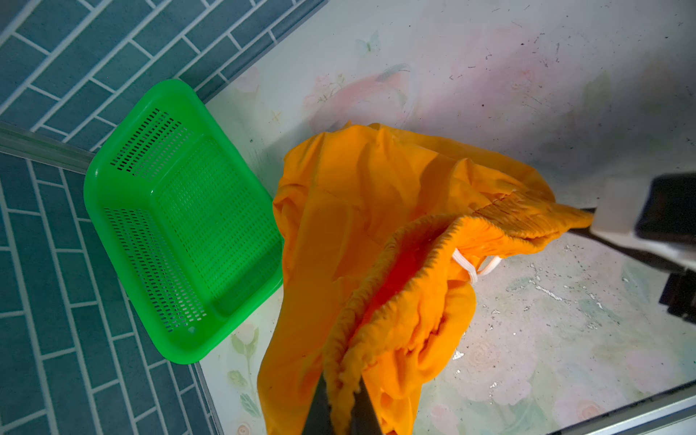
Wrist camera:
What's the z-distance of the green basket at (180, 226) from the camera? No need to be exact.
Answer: 48 centimetres.
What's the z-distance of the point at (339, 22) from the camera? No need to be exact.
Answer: 42 centimetres.
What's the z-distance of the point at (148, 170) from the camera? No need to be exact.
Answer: 46 centimetres.
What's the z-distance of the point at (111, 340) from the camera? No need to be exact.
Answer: 40 centimetres.
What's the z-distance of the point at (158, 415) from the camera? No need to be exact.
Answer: 41 centimetres.
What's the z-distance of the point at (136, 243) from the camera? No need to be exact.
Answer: 43 centimetres.
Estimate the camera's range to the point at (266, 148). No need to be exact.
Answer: 45 centimetres.
